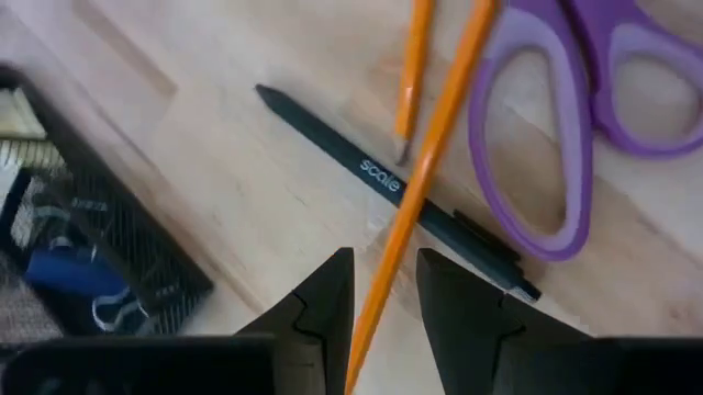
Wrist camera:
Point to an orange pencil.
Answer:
(423, 175)
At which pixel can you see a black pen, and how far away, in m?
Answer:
(383, 183), 0.14 m
